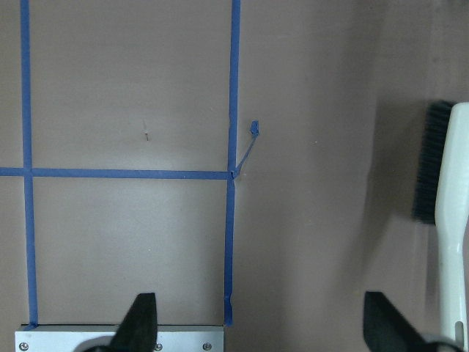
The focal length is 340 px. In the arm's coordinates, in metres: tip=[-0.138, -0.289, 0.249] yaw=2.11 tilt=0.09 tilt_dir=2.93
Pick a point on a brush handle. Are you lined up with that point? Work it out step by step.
Brush handle: pixel (451, 209)
Going straight down, the gripper lands at: (235, 214)
Gap right in the image ≈ 0.234 m
Gap up in the image ≈ 0.008 m
Image right, in the arm's axes = (cos(yaw), sin(yaw)) = (cos(2.11), sin(2.11)) = (-0.513, 0.858)
Image up, in the arm's axes = (-sin(yaw), cos(yaw)) = (-0.858, -0.513)
Move = gap right × image right + gap up × image up = 0.234 × (-0.513, 0.858) + 0.008 × (-0.858, -0.513) = (-0.127, 0.197) m
Goal = tip + move = (-0.138, -0.289) + (-0.127, 0.197) = (-0.265, -0.092) m
Distance to move = √((-0.127)² + 0.197²) = 0.234 m
Lined up (within 0.02 m)? 0.234 ≥ 0.02, so no
